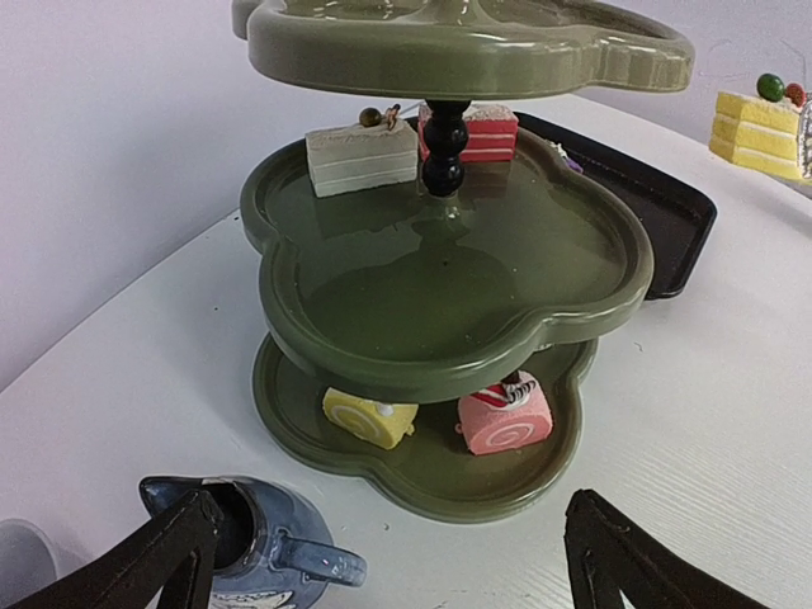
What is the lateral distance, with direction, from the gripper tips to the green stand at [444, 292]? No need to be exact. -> Right: 24 mm
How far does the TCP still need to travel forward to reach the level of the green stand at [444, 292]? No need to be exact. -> ~126 mm
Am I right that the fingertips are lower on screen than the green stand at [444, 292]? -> Yes
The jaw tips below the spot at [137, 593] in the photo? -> No
